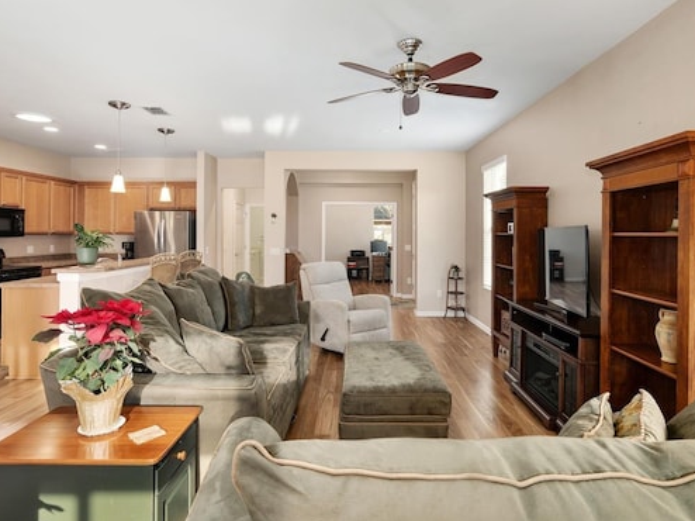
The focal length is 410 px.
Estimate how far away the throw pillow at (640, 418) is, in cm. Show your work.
Edge pixels: (613, 418), (665, 418)
Physical size ≈ 14.1 cm
Apparent size = 665 - 613 = 52 px
Depth = focal length * physical size / apparent size = 410 * 14.1 / 52 = 111.2 cm
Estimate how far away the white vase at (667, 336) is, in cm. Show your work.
Edge pixels: (666, 308), (665, 362)
Physical size ≈ 27.4 cm
Apparent size = sqrt((666 - 665)^2 + (362 - 308)^2) = 54 px
Depth = focal length * physical size / apparent size = 410 * 27.4 / 54 = 208.0 cm
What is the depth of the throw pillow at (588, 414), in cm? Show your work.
Edge pixels: (558, 432), (615, 432)
Physical size ≈ 15.3 cm
Apparent size = 615 - 558 = 57 px
Depth = focal length * physical size / apparent size = 410 * 15.3 / 57 = 110.1 cm
